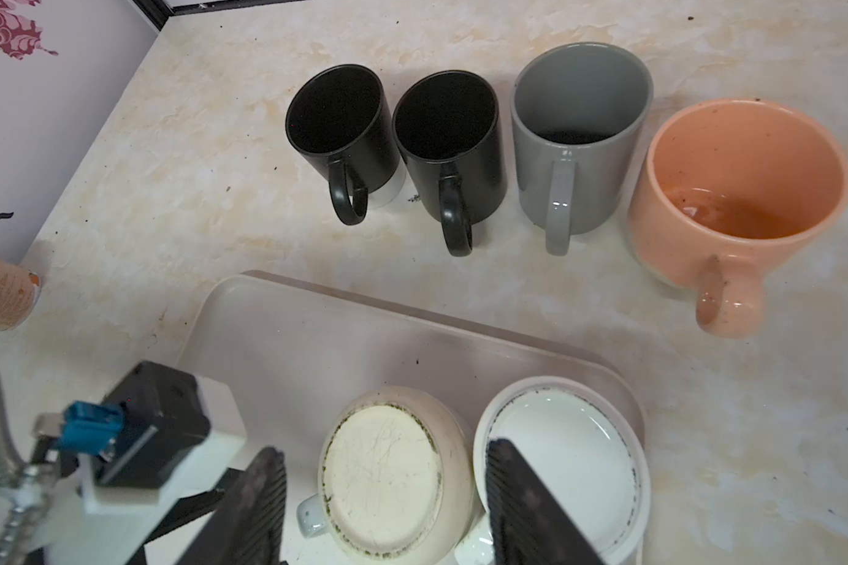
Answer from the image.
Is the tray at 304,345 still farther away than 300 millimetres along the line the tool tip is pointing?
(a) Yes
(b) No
b
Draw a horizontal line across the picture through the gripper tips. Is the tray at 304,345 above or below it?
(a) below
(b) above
b
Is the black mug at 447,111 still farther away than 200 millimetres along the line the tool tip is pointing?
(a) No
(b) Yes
b
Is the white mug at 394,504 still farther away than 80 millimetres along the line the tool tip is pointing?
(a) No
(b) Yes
a
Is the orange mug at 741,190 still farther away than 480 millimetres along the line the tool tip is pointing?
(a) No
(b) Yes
a
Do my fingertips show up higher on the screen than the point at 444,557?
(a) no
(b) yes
b
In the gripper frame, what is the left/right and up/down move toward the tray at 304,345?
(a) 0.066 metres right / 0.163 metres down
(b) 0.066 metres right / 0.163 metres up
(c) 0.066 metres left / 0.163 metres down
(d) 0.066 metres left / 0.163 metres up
c
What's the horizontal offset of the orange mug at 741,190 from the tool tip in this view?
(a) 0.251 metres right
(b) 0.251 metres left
a
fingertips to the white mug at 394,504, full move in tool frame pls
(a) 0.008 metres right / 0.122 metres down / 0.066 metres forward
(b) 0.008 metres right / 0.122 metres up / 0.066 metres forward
a
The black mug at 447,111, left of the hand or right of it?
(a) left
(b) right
b
